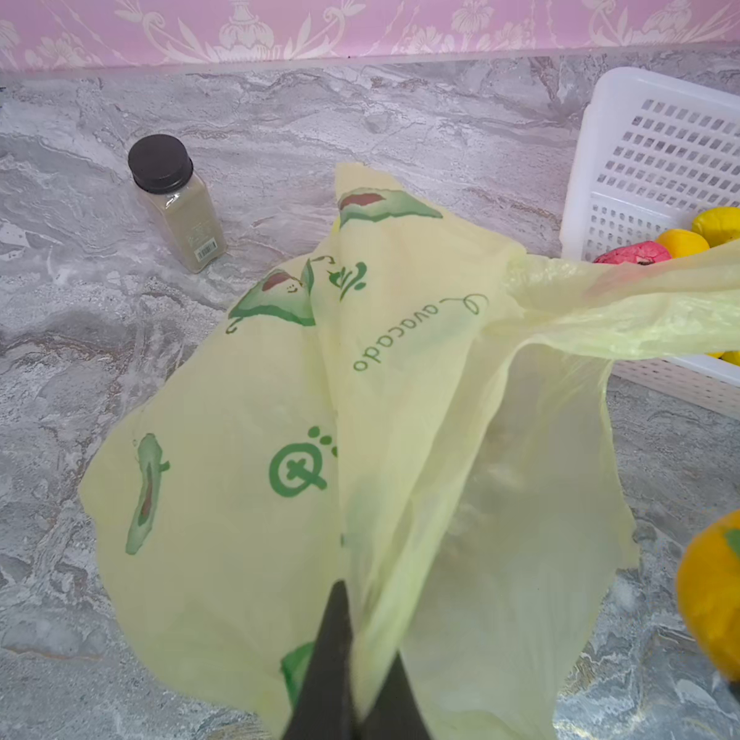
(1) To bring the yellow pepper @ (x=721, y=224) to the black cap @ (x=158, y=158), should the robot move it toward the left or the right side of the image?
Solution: left
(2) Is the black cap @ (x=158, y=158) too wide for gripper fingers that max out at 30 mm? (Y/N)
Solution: Y
